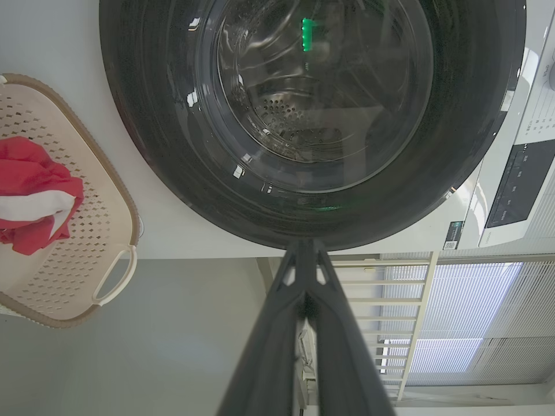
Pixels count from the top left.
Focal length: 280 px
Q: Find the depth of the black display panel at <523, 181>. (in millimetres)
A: Estimated at 425 millimetres.
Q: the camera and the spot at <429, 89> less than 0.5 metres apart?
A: yes
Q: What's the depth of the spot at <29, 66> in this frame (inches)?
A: Estimated at 18.1 inches.
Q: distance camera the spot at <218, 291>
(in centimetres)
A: Depth: 119.7 centimetres.
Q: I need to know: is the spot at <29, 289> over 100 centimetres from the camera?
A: no
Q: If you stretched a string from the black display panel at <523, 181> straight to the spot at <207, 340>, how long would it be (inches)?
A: roughly 44.3 inches
